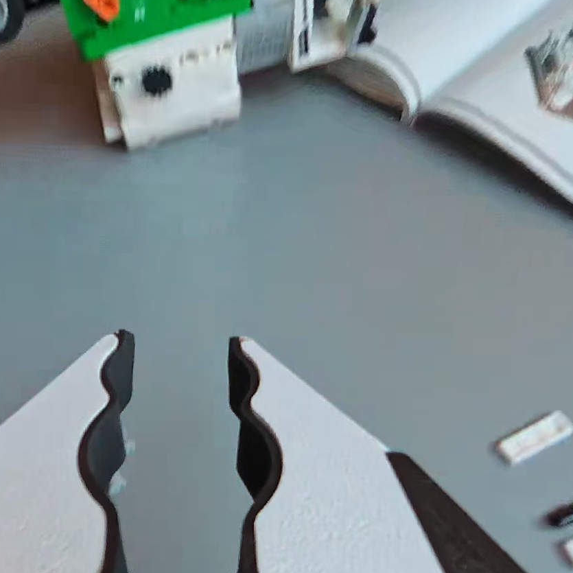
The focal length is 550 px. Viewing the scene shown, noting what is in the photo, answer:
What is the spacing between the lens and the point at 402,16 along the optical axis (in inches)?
12.11

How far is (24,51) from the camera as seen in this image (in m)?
0.336

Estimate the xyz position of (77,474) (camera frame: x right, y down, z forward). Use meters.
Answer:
(-0.034, 0.030, 0.080)

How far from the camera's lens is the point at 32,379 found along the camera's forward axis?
0.210 metres

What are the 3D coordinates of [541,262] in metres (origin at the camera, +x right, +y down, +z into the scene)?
(0.096, -0.004, 0.246)

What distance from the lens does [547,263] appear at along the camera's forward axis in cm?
24.6

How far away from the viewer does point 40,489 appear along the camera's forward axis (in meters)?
0.076

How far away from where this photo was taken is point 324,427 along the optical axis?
0.100 meters

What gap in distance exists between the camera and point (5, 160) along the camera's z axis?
285 millimetres

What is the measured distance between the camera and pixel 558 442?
201 millimetres

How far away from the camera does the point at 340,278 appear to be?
0.242 m
